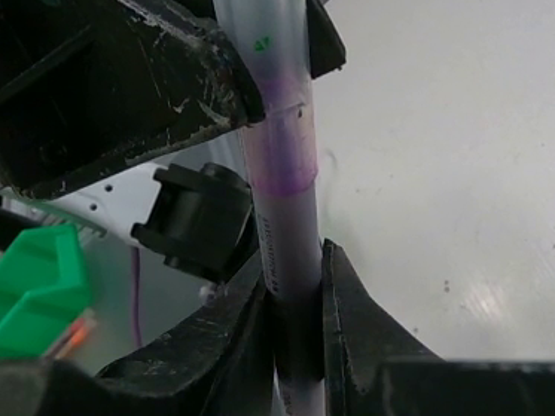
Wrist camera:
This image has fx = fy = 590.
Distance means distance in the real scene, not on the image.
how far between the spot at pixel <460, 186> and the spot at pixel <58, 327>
Around 54.8 cm
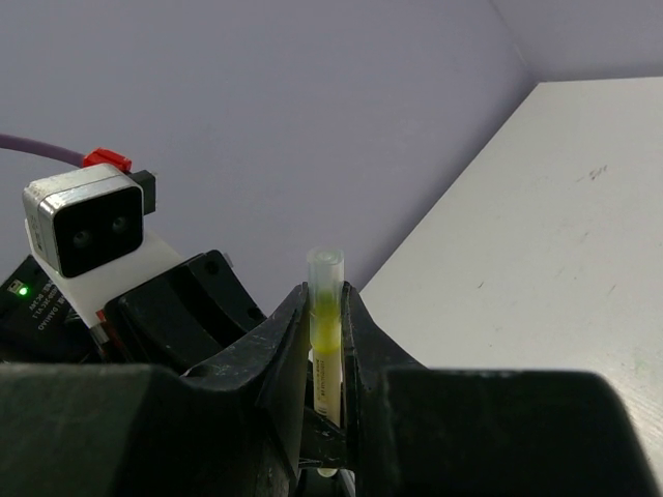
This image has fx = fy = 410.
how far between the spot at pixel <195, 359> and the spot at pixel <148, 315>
Around 3.0 cm
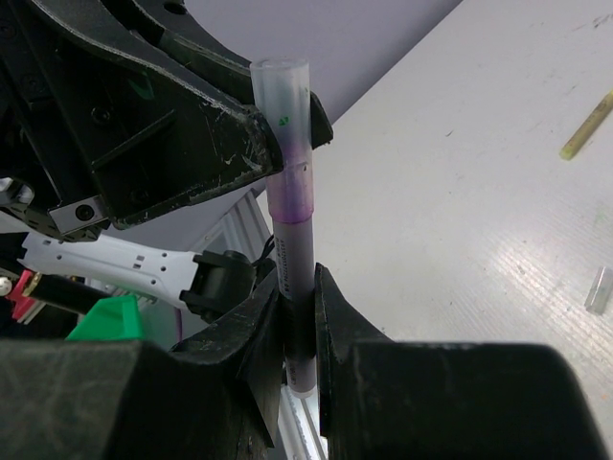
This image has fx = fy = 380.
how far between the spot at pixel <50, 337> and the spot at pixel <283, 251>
Around 136.7 cm
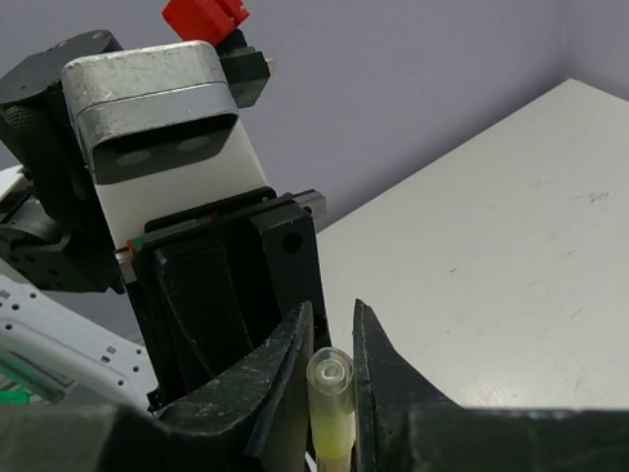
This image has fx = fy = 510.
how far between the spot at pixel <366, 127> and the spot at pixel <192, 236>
Around 65.2 cm
